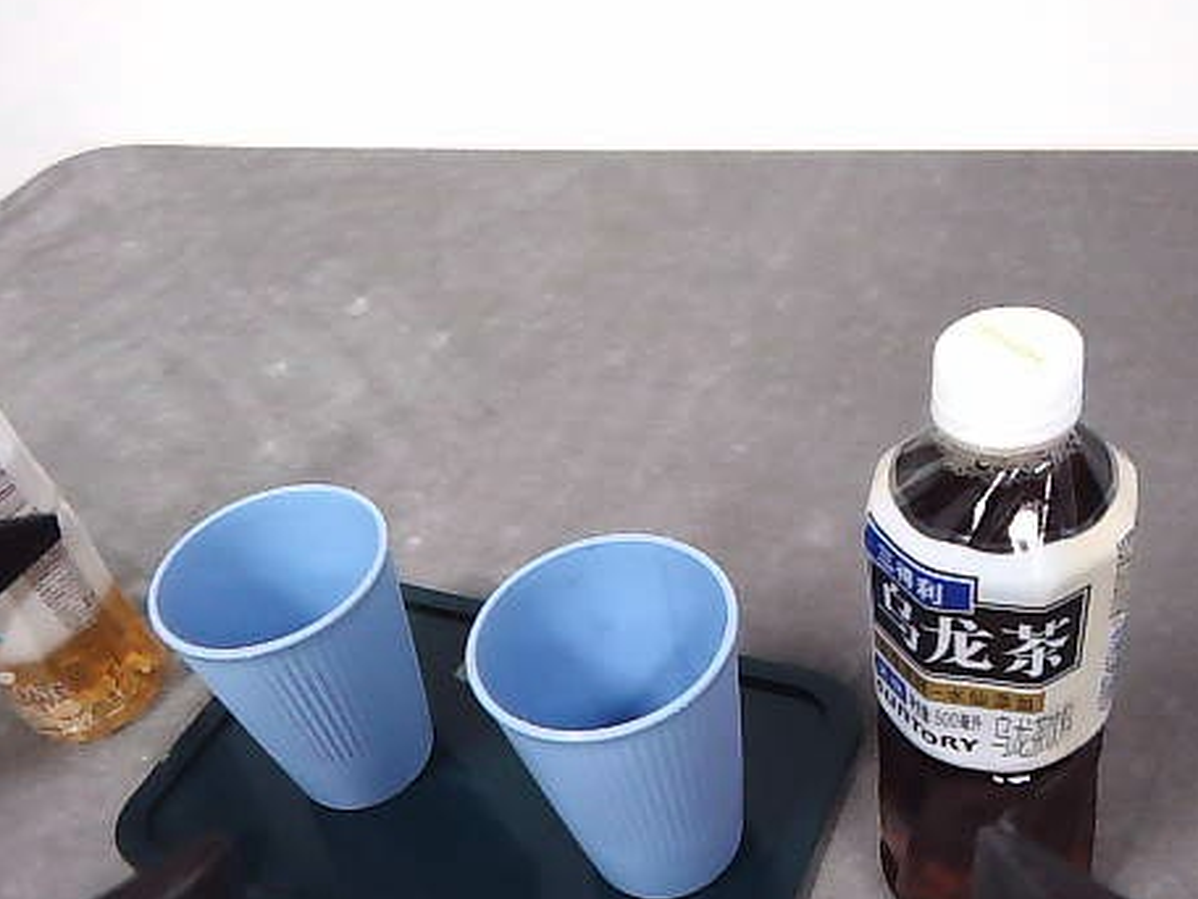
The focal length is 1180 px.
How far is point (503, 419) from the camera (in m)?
0.619
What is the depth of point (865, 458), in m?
0.545
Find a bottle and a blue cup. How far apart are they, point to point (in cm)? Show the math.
Bottle: pixel (999, 521), depth ≈ 25.9 cm
Blue cup: pixel (277, 595), depth ≈ 44.4 cm
Gap in the image plane ≈ 21.0 cm
Depth gap = 44.4 - 25.9 = 18.5 cm
Distance = √(gap in the image plane² + depth gap²) = √(21.0² + 18.5²) = 28.0 cm
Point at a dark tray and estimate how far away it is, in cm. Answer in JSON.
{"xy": [458, 884], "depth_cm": 42.3}
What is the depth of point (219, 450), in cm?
64.7
